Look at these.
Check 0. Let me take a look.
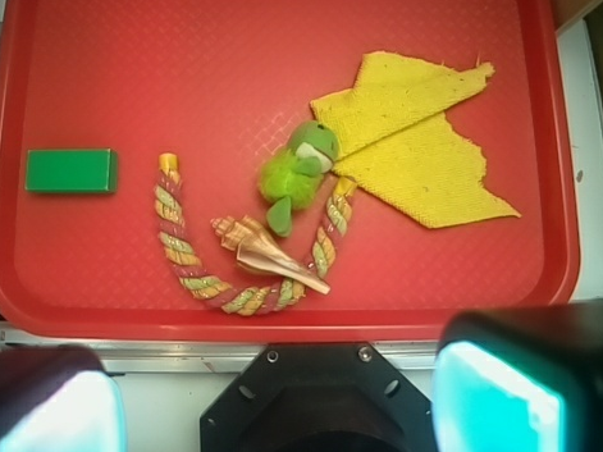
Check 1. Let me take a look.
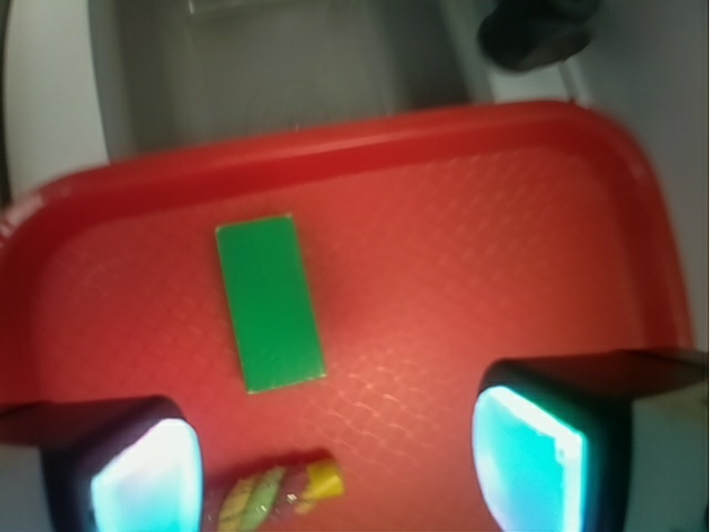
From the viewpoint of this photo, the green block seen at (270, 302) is 5.2 in away.
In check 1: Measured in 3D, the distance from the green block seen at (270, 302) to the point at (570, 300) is 5.3 in.
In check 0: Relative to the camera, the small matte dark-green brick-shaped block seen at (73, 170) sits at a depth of 10.9 in.
